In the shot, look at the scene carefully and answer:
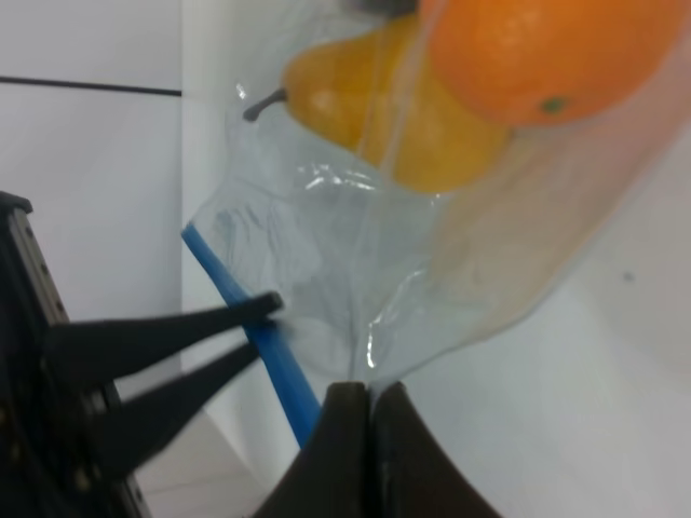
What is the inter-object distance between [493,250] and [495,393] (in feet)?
0.21

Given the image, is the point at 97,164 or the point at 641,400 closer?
the point at 641,400

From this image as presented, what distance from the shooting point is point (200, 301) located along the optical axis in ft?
2.34

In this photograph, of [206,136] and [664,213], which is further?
[206,136]

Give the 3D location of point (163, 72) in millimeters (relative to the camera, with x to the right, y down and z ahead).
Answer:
(-202, -214, 736)

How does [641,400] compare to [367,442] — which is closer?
[367,442]

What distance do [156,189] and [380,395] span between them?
701 mm

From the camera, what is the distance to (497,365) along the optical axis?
0.901 feet

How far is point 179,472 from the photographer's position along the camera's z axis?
0.99 meters

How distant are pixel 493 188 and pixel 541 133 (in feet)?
0.10

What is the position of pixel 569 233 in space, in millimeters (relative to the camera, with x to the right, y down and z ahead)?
(81, -11, 234)

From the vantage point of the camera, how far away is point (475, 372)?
0.29 metres

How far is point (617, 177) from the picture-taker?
216 millimetres

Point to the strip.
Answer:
[282, 372]

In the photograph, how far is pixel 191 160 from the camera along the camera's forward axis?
2.335ft

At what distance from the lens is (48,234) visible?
72.2 centimetres

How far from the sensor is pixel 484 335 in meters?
0.27

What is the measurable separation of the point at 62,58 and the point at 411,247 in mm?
548
